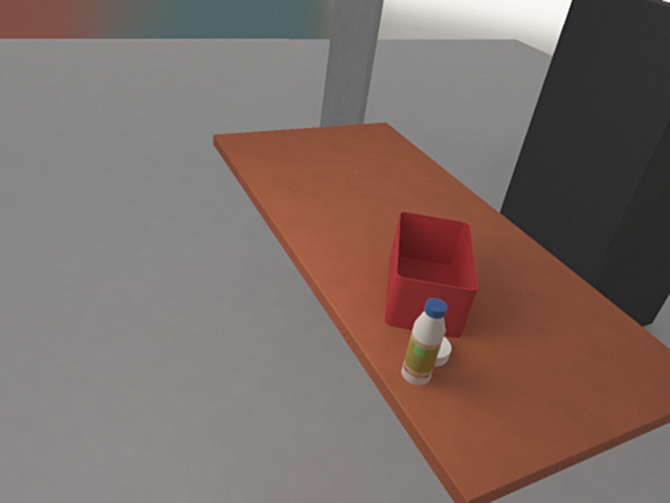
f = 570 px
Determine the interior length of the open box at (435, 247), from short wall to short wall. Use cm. Around 21.1 cm
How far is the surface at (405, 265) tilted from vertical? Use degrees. Around 90 deg
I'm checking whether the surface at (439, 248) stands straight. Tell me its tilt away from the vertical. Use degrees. Around 0 deg
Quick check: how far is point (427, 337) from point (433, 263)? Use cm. Around 34.8 cm
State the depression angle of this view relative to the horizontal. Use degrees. Around 34 deg
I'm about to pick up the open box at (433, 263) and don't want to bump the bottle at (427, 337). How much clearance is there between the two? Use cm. Around 7.7 cm
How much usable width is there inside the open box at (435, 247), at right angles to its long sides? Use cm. Around 13.1 cm
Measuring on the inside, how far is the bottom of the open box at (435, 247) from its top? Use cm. Around 10.3 cm
